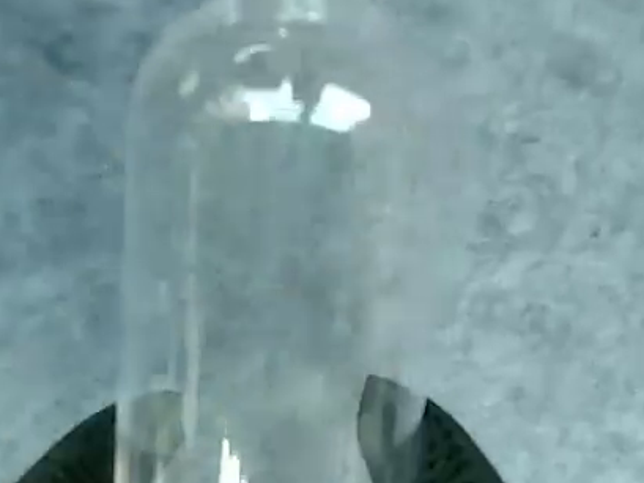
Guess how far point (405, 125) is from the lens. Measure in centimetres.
11.4 centimetres.
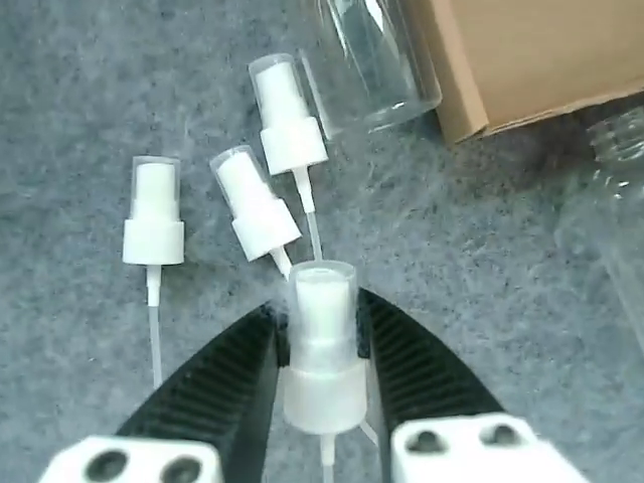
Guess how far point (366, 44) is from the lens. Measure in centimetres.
17.5 centimetres.
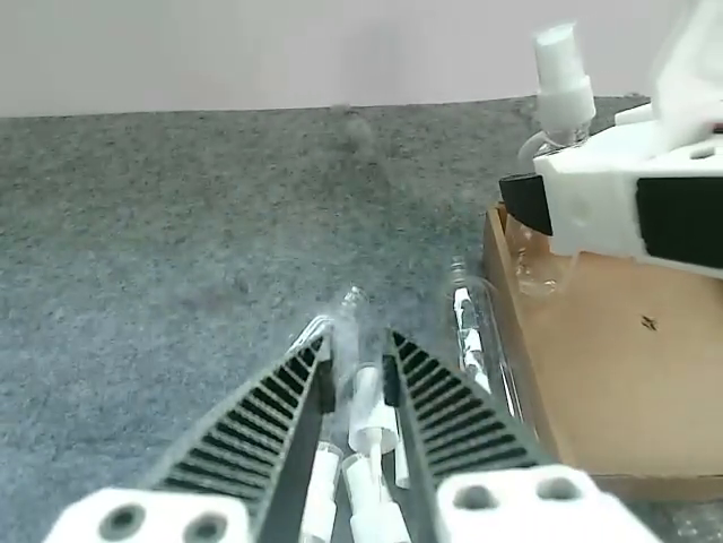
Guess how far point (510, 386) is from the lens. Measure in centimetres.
26.2 centimetres.
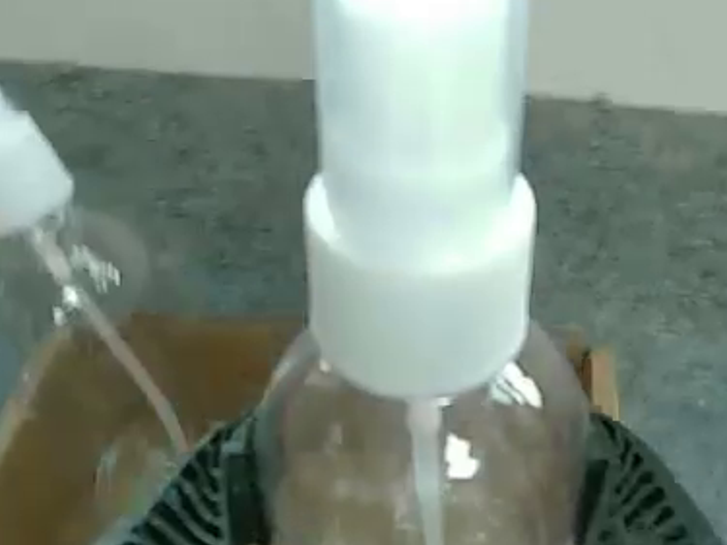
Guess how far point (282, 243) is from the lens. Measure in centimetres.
31.9 centimetres.
